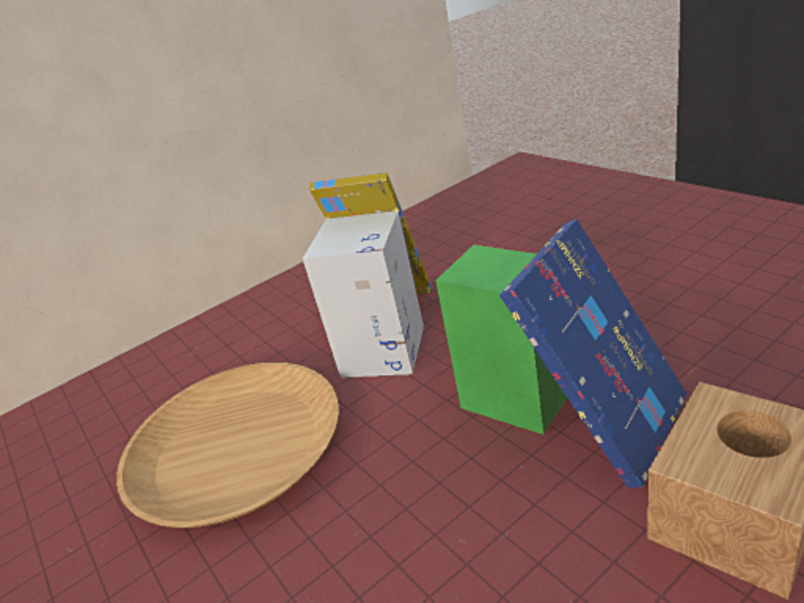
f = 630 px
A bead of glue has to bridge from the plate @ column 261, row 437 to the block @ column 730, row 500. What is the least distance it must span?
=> 20.9 cm.
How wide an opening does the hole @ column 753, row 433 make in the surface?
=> 3.4 cm.
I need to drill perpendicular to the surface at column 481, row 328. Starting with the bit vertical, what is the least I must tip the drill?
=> 90 deg.
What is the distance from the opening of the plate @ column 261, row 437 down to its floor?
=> 1.4 cm.
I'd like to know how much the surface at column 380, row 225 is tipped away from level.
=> 0 deg.
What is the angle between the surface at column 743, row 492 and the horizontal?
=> 0 deg.
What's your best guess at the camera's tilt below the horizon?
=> 31 deg.
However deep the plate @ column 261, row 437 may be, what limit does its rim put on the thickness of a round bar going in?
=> 15.8 cm.
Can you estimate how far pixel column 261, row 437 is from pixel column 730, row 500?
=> 31.9 cm.
